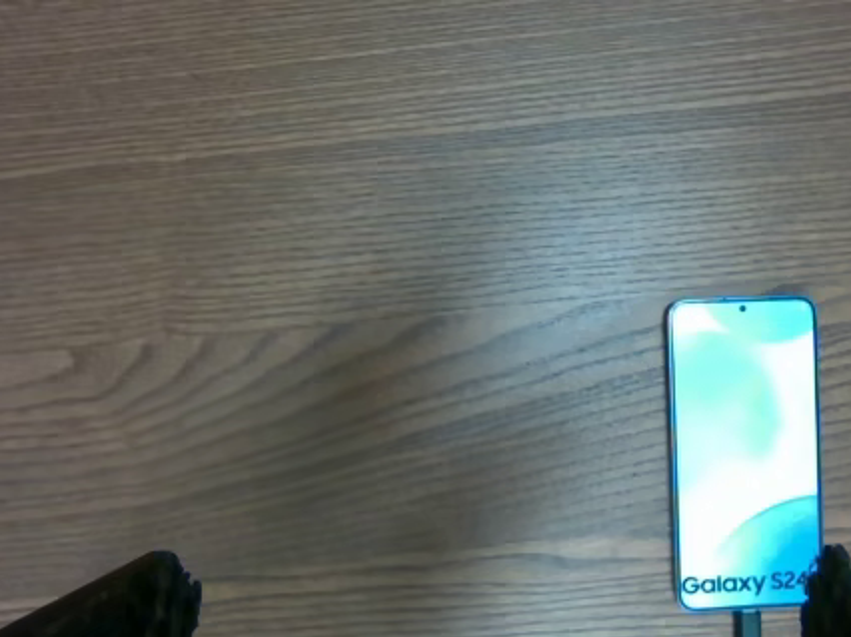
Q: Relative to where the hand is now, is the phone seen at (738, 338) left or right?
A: Right.
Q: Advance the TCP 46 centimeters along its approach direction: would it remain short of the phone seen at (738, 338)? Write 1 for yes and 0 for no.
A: 0
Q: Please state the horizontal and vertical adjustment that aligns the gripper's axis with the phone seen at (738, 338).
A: Right by 11.6 centimeters, then down by 6.1 centimeters.
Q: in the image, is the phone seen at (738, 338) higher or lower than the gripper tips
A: Higher.
